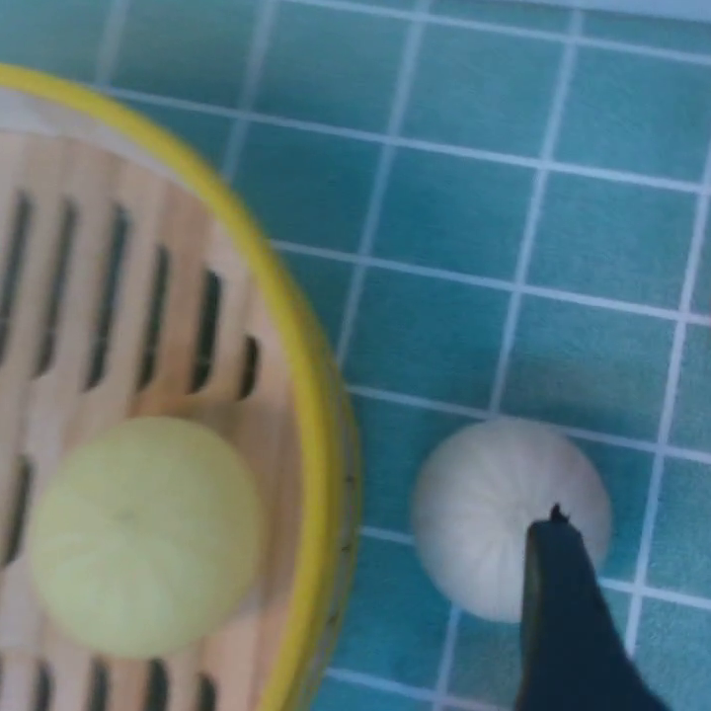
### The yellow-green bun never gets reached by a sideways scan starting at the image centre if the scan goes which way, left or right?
right

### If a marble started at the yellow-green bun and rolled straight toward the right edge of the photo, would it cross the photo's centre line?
yes

